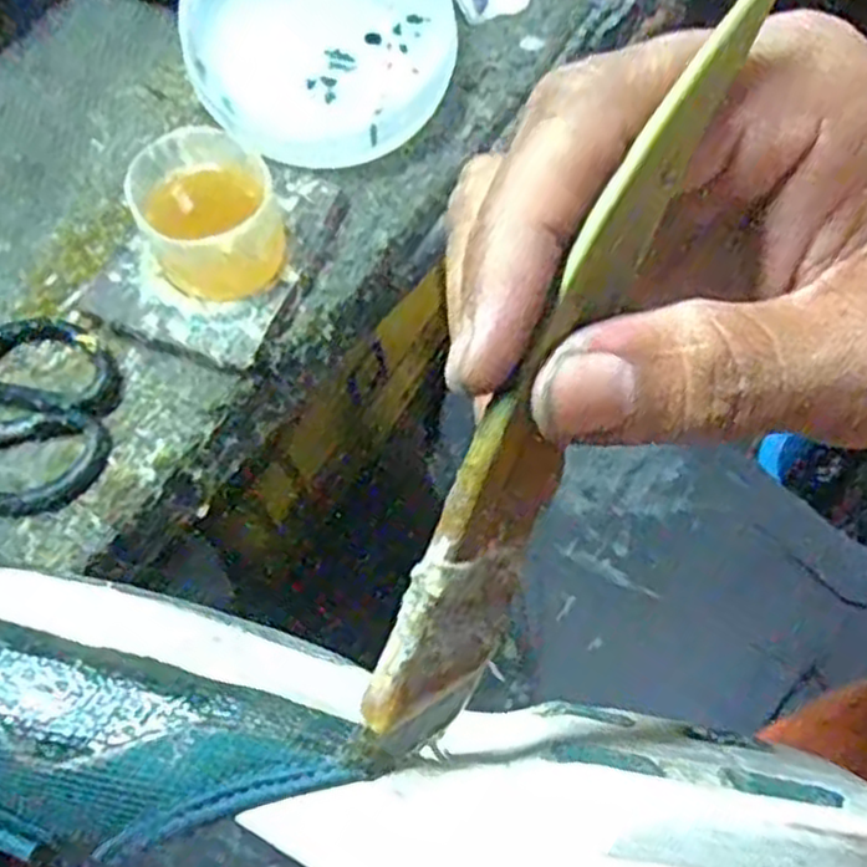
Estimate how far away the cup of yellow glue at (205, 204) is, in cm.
45.3
